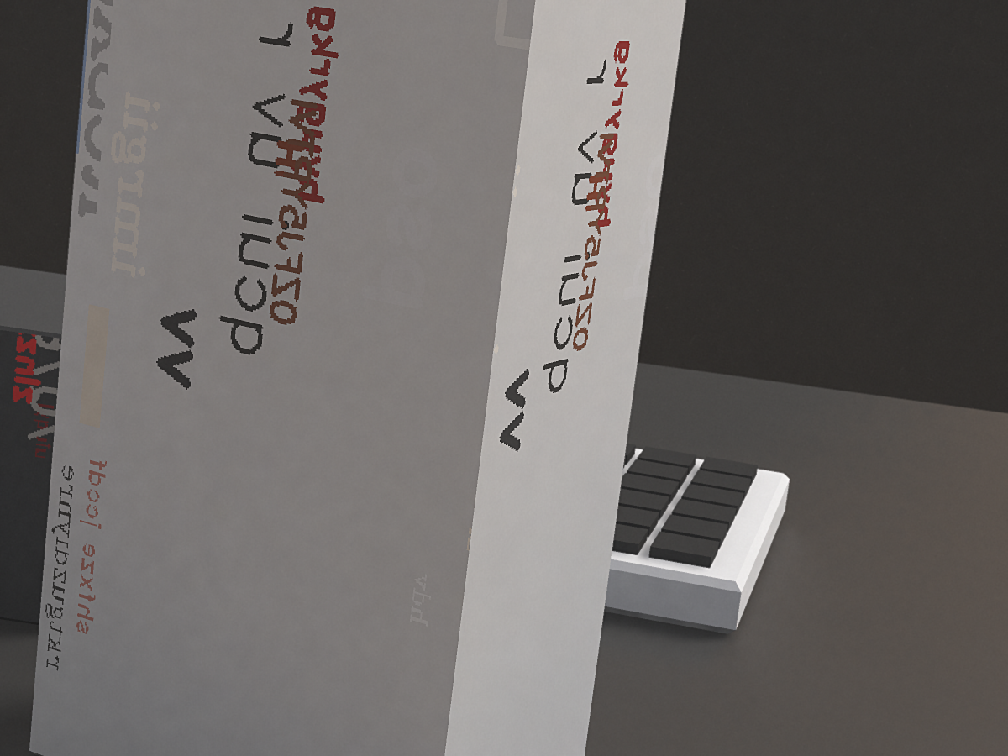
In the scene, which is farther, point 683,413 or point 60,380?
point 683,413

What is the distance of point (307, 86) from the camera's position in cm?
36.5

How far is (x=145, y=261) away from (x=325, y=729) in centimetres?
9.0

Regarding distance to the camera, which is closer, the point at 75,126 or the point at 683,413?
the point at 683,413

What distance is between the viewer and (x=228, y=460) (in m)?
0.383

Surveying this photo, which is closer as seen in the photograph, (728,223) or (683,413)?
(683,413)

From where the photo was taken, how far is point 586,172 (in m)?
0.371

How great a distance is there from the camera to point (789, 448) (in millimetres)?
758

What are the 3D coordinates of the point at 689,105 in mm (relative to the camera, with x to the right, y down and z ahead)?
(96, -142, 1112)

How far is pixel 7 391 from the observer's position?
1.564 feet

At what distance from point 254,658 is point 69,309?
0.241 ft

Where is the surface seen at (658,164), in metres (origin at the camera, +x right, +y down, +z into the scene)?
(0.029, -0.040, 0.396)

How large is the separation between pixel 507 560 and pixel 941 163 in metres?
0.777

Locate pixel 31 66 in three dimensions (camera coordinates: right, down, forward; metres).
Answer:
(-0.253, -0.167, 1.146)

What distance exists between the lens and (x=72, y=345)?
39.7cm

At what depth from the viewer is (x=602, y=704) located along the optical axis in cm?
48.0

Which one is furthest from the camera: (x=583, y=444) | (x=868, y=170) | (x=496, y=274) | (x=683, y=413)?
(x=868, y=170)

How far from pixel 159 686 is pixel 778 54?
0.768 metres

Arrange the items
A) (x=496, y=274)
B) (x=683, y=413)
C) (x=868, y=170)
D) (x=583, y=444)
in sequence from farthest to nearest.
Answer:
(x=868, y=170)
(x=683, y=413)
(x=583, y=444)
(x=496, y=274)

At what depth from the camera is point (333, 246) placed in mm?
366

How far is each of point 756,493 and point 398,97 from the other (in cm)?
30.0

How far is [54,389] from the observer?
0.475m

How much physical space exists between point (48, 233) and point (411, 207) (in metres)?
0.839
